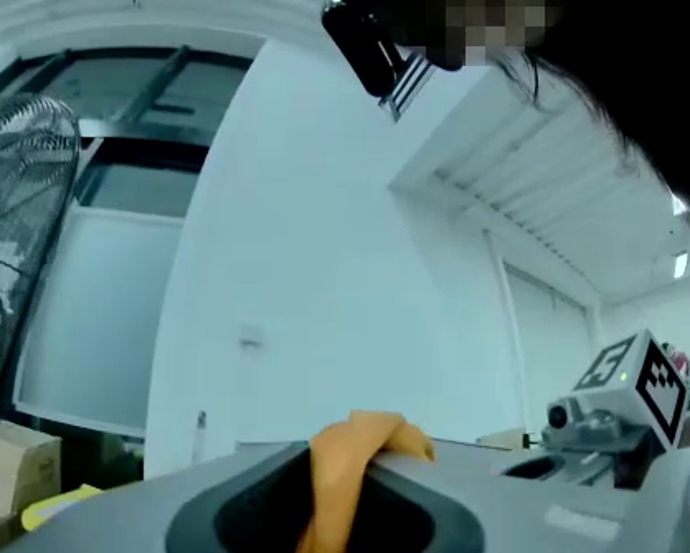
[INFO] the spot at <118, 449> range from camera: 0.79 metres
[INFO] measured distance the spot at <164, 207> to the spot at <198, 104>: 1.35 metres
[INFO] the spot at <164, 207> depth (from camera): 1.37 metres
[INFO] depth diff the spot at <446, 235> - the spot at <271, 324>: 0.84 metres
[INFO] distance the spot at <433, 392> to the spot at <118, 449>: 1.76 metres
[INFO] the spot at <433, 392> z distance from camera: 1.20 metres
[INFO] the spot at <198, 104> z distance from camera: 1.96 metres
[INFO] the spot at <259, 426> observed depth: 0.80 metres
